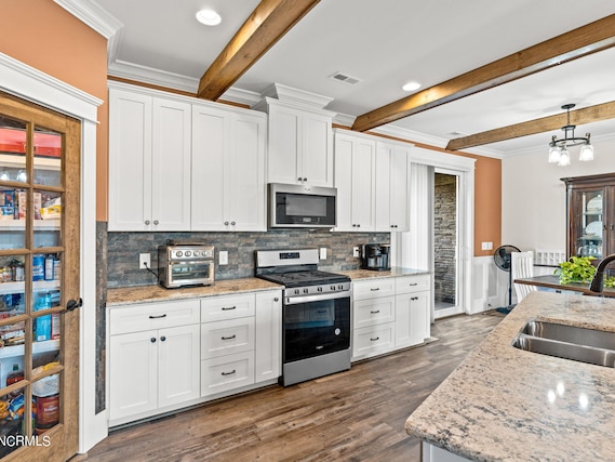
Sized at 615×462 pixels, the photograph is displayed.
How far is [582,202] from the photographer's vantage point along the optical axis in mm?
4930

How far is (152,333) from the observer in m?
2.48

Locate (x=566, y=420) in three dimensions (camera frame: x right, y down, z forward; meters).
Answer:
(0.65, 0.48, 0.93)

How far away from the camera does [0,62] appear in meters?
1.64

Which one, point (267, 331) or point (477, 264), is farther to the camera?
point (477, 264)

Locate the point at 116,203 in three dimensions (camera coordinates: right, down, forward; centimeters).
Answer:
(-141, -20, 264)

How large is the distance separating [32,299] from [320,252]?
2726mm

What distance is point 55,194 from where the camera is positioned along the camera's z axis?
2043mm

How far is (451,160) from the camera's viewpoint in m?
5.41

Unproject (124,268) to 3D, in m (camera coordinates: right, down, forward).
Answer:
(-1.48, 0.31, 2.90)

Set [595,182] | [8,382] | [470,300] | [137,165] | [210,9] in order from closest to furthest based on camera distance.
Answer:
[8,382] < [210,9] < [137,165] < [595,182] < [470,300]

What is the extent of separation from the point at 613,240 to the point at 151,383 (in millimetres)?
5434

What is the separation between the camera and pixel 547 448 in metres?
0.80

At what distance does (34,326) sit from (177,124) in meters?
1.73

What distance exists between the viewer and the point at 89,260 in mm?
2210

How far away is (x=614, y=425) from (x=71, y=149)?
2632 mm

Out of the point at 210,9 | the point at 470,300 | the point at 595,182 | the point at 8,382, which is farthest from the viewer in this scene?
the point at 470,300

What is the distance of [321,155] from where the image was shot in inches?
145

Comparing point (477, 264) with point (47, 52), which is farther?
point (477, 264)

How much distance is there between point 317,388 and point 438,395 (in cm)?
221

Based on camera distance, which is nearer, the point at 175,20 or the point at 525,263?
the point at 175,20

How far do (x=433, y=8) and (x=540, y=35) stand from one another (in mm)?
889

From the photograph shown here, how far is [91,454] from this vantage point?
215 cm
